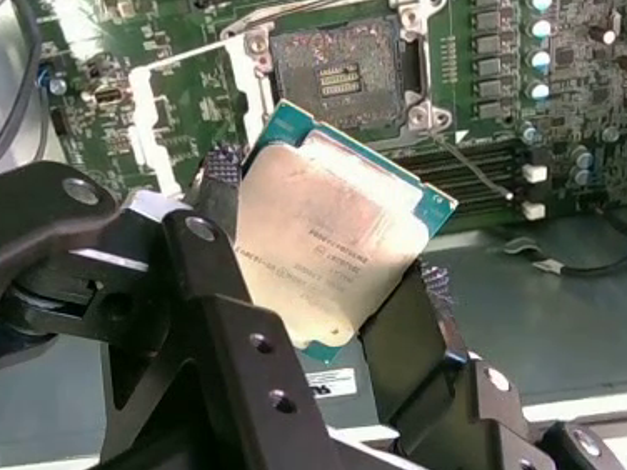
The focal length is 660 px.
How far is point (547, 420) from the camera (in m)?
0.22
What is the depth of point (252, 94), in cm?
31.1
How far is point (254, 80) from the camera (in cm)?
30.9
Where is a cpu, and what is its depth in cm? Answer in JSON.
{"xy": [344, 237], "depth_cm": 14.3}
